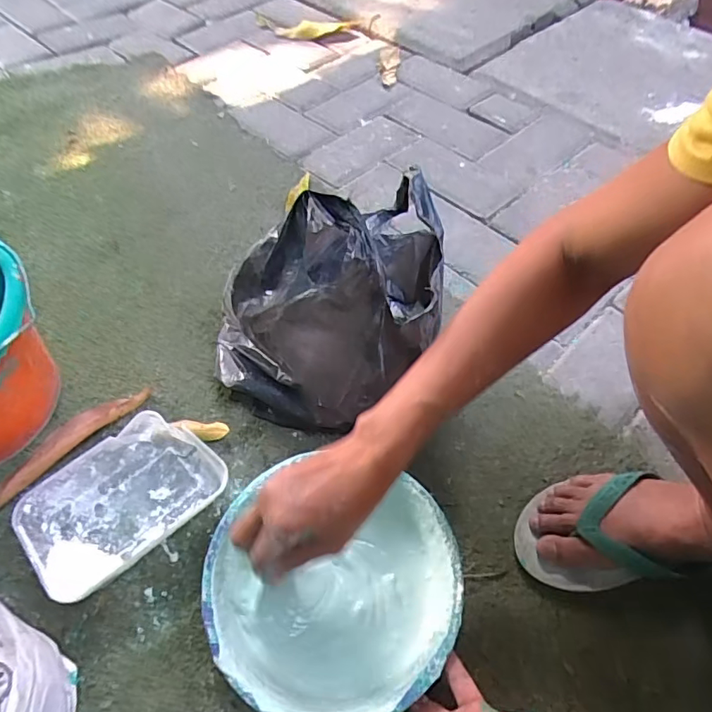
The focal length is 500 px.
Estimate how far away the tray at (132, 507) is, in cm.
47.5
